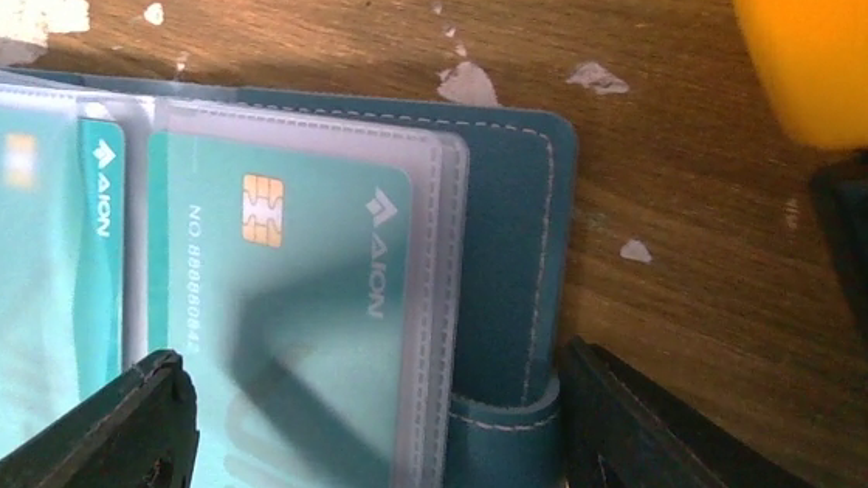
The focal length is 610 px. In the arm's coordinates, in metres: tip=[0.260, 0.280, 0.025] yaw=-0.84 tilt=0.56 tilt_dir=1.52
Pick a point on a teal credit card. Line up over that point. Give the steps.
Teal credit card: at (276, 245)
Spot straight below the gripper: (377, 382)
Gap right in the picture ~ -0.014 m
Gap up in the picture ~ 0.022 m
Picture right, in the arm's axes = (cos(yaw), sin(yaw)) = (cos(-0.84), sin(-0.84)) = (0.667, -0.745)
Picture up, in the arm's axes = (-sin(yaw), cos(yaw)) = (0.745, 0.667)
Move = gap right * picture right + gap up * picture up = -0.014 * (0.667, -0.745) + 0.022 * (0.745, 0.667) = (0.007, 0.025) m
Goal = tip + move = (0.260, 0.280) + (0.007, 0.025) = (0.267, 0.305) m
Distance to move = sqrt(0.007**2 + 0.025**2) = 0.026 m
Lined up before the move (within 0.02 m)? 0.026 >= 0.02, so no
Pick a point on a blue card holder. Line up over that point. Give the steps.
Blue card holder: at (504, 465)
Spot straight below the gripper: (377, 382)
Gap right in the picture ~ 0.020 m
Gap up in the picture ~ -0.009 m
Picture right, in the arm's axes = (cos(yaw), sin(yaw)) = (cos(-0.84), sin(-0.84)) = (0.667, -0.745)
Picture up, in the arm's axes = (-sin(yaw), cos(yaw)) = (0.745, 0.667)
Move = gap right * picture right + gap up * picture up = 0.020 * (0.667, -0.745) + (-0.009) * (0.745, 0.667) = (0.007, -0.021) m
Goal = tip + move = (0.260, 0.280) + (0.007, -0.021) = (0.267, 0.259) m
Distance to move = sqrt(0.007**2 + (-0.021)**2) = 0.022 m
Lined up before the move (within 0.02 m)? 0.022 >= 0.02, so no
